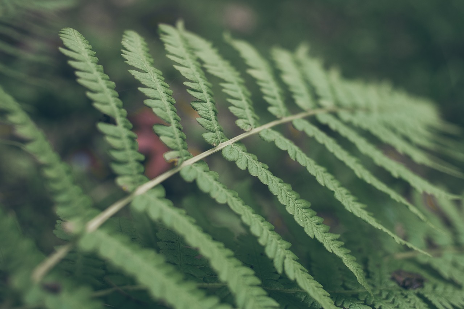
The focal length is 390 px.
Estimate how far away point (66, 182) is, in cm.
18.3
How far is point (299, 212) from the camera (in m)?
0.232
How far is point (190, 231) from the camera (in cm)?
19.7
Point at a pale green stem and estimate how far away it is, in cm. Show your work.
Position in the image: (157, 181)
Edge pixels: (32, 276), (333, 107)
Span in pixels = sqrt((333 - 32)^2 + (276 - 107)^2) = 345 px
True span: about 17.0 cm
Distance from the camera = focal length * true span / span in pixels = 390 * 17.0 / 345 = 19.2 cm
